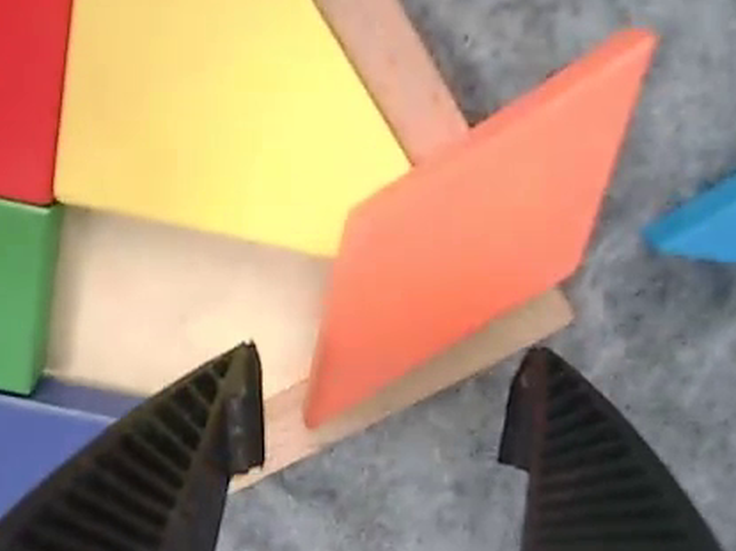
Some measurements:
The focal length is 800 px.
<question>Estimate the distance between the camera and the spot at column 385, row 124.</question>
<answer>13.6 cm</answer>
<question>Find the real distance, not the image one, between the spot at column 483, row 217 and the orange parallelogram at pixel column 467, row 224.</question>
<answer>0.3 cm</answer>
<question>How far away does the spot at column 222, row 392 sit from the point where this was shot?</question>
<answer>11.8 cm</answer>
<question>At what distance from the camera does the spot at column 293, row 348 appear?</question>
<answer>15.9 cm</answer>
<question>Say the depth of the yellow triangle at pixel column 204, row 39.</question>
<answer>12.8 cm</answer>
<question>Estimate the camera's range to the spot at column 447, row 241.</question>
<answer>14.1 cm</answer>
